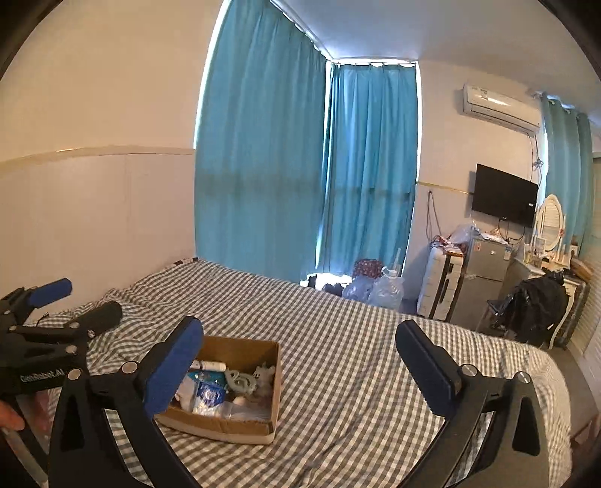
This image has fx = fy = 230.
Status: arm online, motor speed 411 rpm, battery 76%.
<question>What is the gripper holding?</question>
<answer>Nothing</answer>
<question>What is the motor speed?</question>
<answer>The motor speed is 411 rpm.</answer>
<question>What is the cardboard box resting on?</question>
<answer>A bed with a checked cover</answer>
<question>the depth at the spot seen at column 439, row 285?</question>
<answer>Around 1.56m.</answer>
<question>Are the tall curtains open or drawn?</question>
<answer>The tall curtains are mostly drawn shut.</answer>
